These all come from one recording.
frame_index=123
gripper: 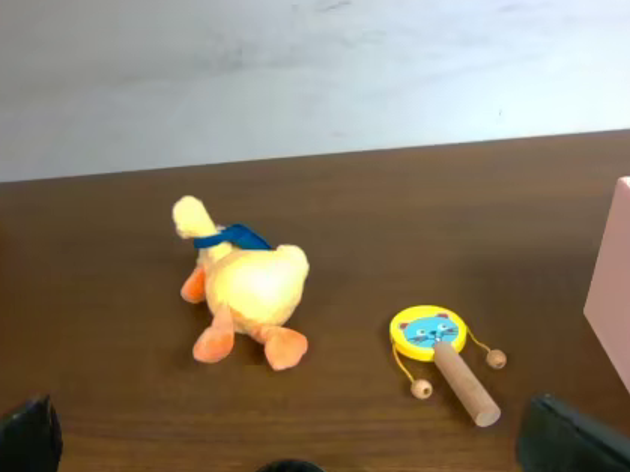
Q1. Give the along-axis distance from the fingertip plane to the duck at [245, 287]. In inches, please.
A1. 8.6

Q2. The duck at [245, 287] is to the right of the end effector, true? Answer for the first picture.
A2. No

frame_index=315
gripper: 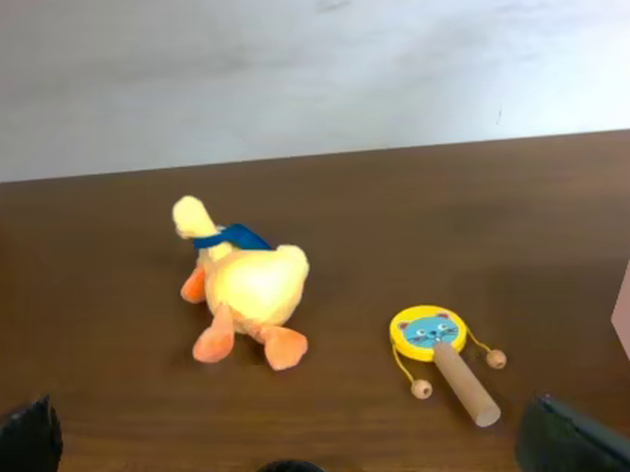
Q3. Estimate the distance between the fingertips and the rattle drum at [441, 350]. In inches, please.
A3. 9.3

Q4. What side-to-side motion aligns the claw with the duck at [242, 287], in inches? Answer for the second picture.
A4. left 1.3

